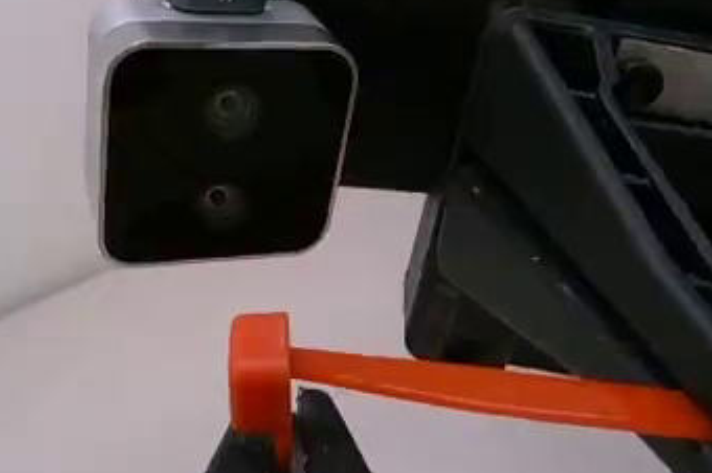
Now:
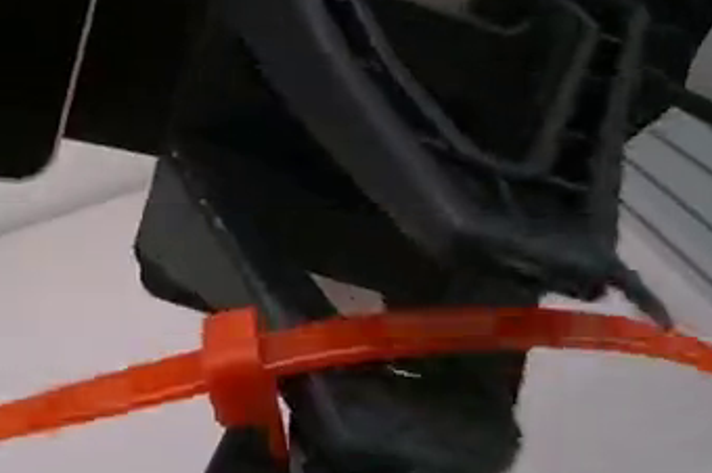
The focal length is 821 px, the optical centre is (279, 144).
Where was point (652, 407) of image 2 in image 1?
hidden
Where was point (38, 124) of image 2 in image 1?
moved
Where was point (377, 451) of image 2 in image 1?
on the gripper
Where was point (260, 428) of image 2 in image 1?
on the gripper
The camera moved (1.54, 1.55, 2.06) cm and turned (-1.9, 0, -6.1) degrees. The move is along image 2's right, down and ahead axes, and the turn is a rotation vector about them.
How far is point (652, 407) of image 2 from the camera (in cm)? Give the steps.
Match in image 1: hidden, so can't triangulate
Depth by eye: about 49.1 cm
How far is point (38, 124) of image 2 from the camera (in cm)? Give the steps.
Match in image 1: it moved, so can't triangulate
Depth by eye: about 14.9 cm
